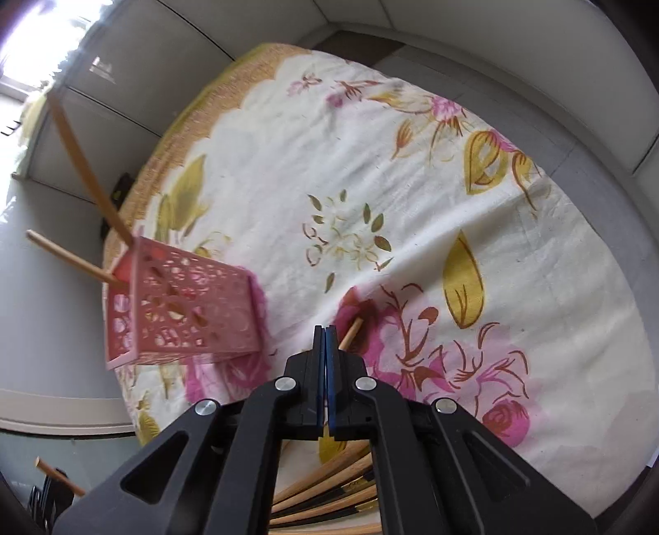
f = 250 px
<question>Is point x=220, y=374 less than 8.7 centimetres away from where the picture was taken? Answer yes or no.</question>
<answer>no</answer>
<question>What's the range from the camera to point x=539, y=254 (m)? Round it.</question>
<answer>About 0.10 metres.</answer>
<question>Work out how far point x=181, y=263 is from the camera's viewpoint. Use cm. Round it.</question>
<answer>15 centimetres.</answer>
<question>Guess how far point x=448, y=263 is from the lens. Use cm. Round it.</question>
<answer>It's roughly 13 centimetres from the lens.</answer>
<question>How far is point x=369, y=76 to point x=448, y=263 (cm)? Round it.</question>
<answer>Close to 20 centimetres.</answer>
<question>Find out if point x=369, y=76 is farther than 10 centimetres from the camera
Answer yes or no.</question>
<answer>yes</answer>
